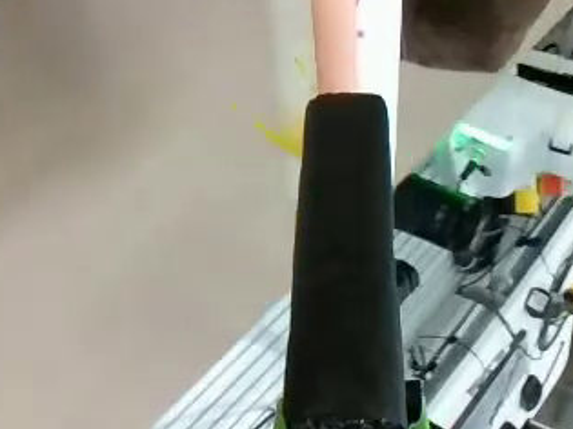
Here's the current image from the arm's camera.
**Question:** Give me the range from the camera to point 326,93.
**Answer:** 15.2 cm

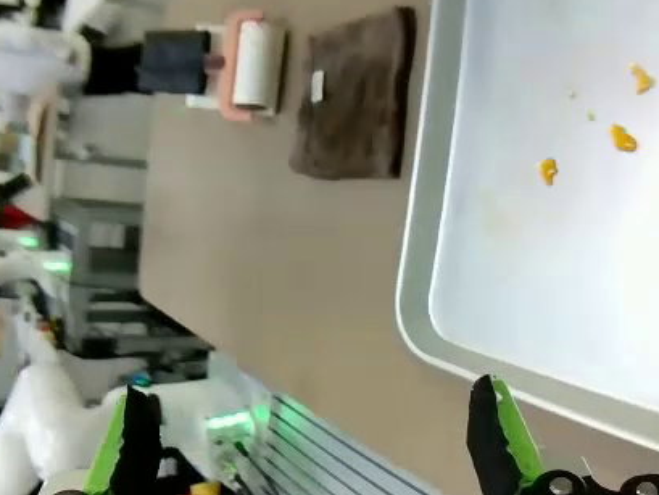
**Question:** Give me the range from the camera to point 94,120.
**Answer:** 397.0 cm

